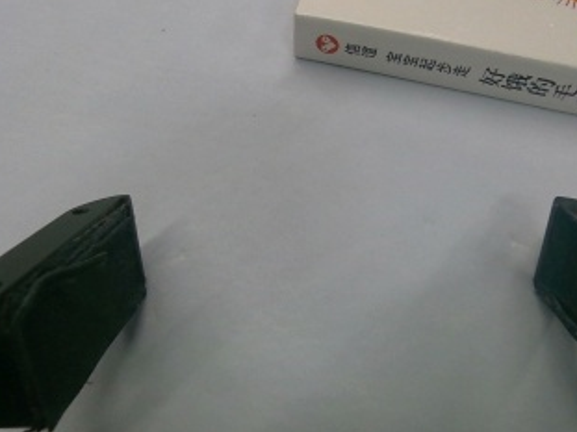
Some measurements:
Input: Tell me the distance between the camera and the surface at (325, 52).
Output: 4.7 inches
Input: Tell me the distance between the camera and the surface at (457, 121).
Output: 4.5 inches
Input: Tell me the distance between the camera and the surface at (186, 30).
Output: 5.2 inches
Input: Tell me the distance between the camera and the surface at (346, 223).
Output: 4.1 inches
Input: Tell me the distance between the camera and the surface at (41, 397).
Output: 2.4 inches
